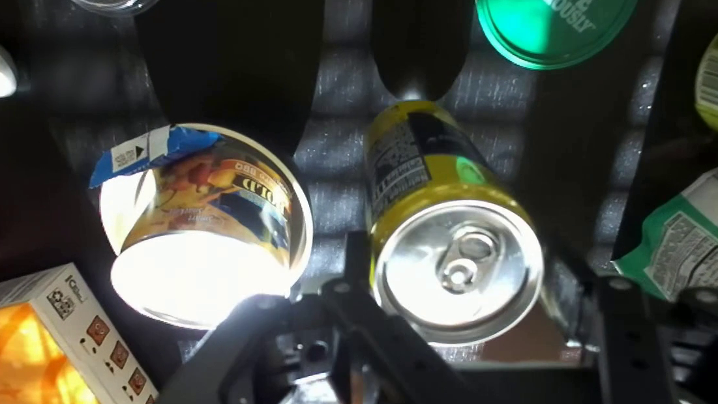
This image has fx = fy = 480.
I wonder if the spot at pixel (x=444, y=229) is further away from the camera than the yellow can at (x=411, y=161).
no

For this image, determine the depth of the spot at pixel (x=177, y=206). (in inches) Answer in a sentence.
The spot at pixel (x=177, y=206) has a depth from the camera of 8.6in.

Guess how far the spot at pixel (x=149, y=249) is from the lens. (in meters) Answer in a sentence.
From where the picture was taken, the spot at pixel (x=149, y=249) is about 0.214m away.

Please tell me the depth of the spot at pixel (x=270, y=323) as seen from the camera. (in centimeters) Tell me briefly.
The depth of the spot at pixel (x=270, y=323) is 10.7cm.

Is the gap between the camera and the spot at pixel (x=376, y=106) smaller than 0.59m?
yes

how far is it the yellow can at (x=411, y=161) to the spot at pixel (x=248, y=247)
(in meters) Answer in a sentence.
The actual distance between the yellow can at (x=411, y=161) and the spot at pixel (x=248, y=247) is close to 0.087m.

